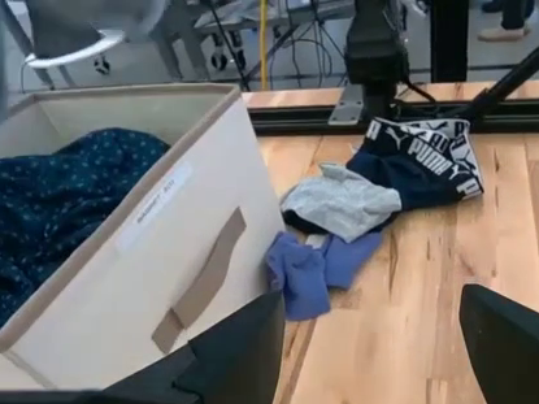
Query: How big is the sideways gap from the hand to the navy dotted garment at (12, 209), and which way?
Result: 28.2 cm left
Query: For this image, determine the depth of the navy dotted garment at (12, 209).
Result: 35.2 cm
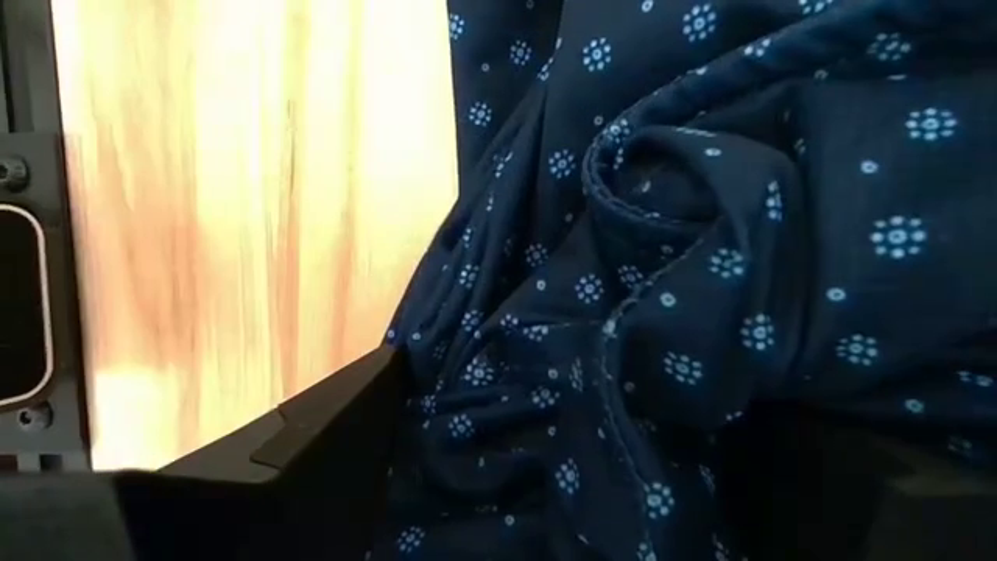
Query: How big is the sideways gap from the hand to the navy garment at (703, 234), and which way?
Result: 1.8 cm right
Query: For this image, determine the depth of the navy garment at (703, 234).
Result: 7.1 cm
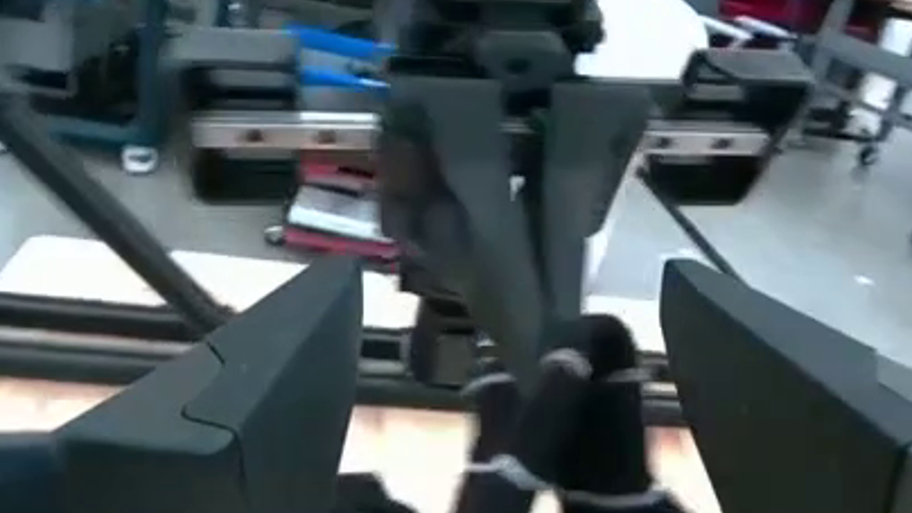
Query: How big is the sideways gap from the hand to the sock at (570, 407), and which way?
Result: 1.2 cm right
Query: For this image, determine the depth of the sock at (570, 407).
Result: 13.7 cm
